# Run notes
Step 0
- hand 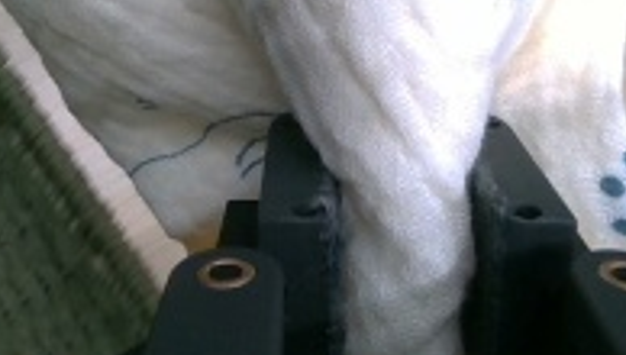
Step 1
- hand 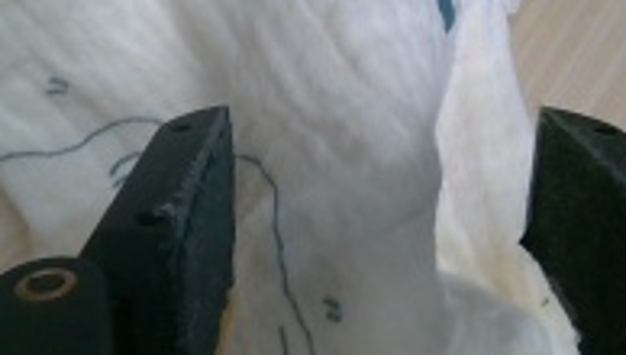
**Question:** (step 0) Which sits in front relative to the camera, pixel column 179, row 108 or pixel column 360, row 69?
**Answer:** Pixel column 360, row 69.

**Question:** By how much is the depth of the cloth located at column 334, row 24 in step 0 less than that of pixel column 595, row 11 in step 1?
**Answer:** 12.6 cm.

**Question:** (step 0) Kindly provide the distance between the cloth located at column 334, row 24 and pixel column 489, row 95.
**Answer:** 2.2 cm.

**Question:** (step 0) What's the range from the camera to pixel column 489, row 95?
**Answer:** 8.6 cm.

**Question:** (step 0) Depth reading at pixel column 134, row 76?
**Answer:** 9.7 cm.

